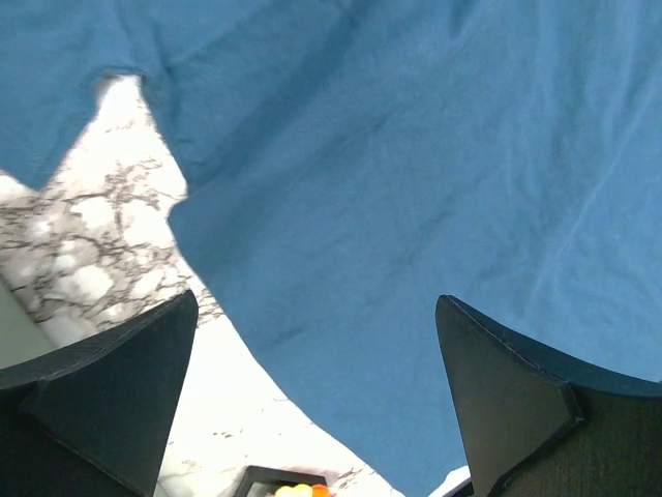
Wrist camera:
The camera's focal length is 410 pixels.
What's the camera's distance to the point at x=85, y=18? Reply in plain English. 187mm.
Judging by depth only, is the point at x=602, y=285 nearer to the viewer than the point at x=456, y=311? no
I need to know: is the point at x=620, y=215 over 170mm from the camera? yes
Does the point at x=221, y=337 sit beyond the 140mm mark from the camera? yes
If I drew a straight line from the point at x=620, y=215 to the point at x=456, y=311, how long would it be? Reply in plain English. I get 232mm.
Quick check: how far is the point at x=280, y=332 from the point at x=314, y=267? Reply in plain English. It comes to 53mm.
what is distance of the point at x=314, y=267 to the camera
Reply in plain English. Its depth is about 256mm.
